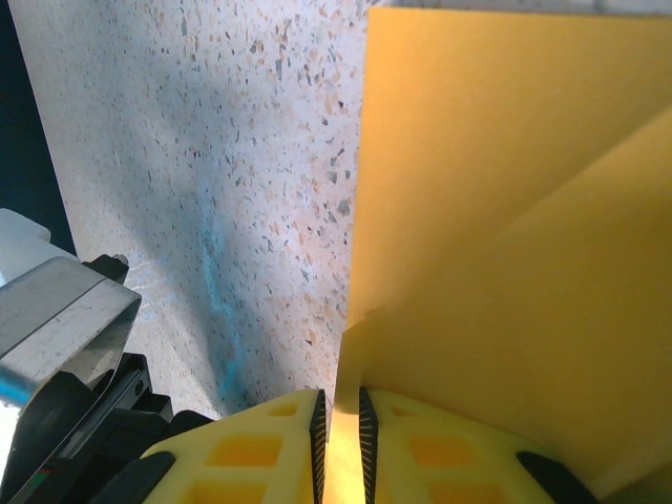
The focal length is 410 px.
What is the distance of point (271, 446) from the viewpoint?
6.6 centimetres

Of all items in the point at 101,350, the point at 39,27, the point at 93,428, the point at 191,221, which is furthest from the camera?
the point at 39,27

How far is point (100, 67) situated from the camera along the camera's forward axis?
0.214 metres

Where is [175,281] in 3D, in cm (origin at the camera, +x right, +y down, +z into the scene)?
(-8.1, 1.3, 20.5)

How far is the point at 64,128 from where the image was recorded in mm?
355

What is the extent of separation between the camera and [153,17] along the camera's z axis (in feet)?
0.465

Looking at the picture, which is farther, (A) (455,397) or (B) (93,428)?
(B) (93,428)

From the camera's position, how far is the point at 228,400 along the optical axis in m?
0.187

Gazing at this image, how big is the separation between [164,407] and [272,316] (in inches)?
3.22

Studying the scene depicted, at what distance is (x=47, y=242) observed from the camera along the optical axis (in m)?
0.115

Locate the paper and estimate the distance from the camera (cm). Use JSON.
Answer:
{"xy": [504, 210], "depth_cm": 5.8}

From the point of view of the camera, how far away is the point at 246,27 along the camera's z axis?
0.326 feet

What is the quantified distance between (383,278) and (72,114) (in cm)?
32.9

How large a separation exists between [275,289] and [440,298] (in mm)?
63

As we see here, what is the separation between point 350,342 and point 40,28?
387 mm

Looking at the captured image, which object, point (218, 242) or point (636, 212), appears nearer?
point (636, 212)

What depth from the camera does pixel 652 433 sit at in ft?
0.171

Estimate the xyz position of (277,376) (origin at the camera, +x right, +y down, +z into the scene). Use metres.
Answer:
(-0.020, 0.040, 0.138)
